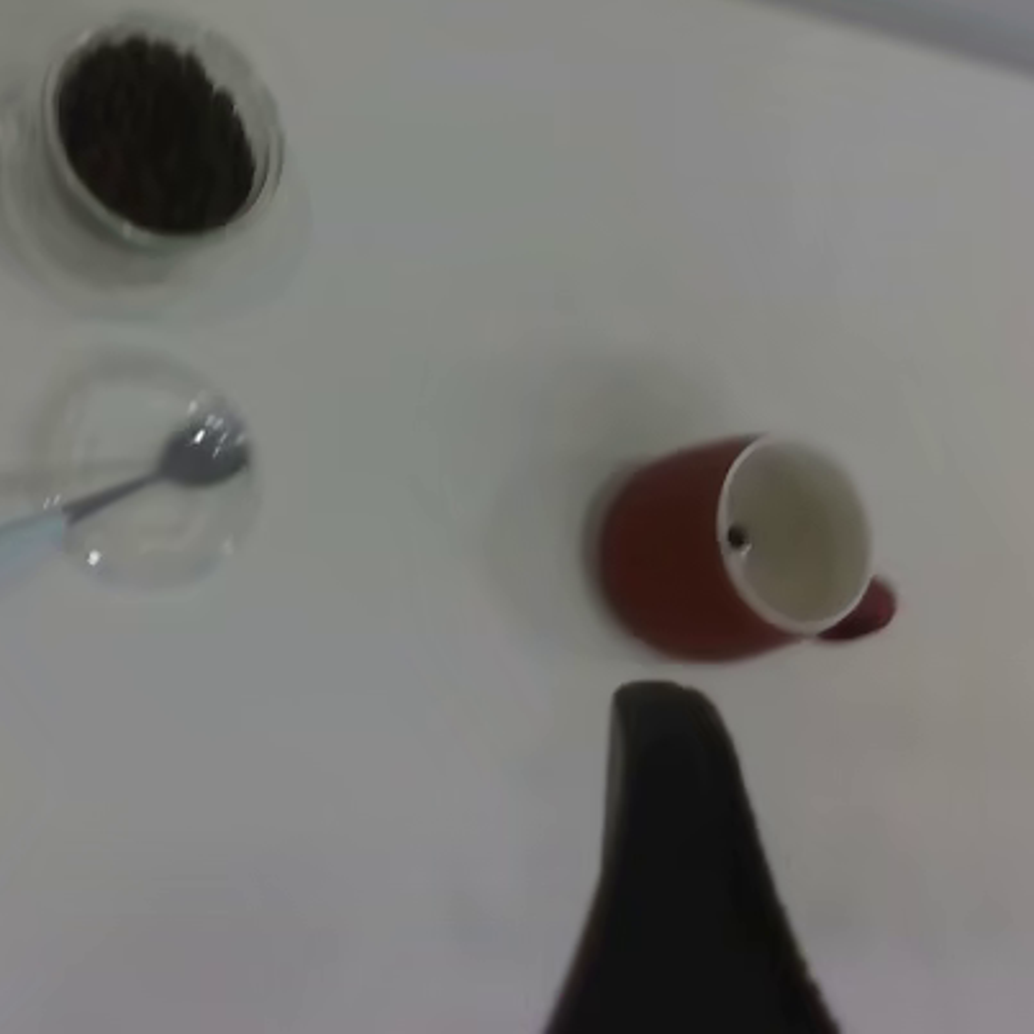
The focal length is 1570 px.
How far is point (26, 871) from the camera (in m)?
0.549
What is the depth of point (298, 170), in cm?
66.0
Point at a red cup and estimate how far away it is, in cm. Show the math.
Location: (735, 547)
Edges: (596, 570), (867, 526)
Size in pixels = √((867 - 596)² + (570 - 526)²) = 275 px
True size ≈ 11.2 cm
Depth = focal length × true size / size in pixels = 1570 × 11.2 / 275 = 63.9 cm
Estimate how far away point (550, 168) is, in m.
0.721
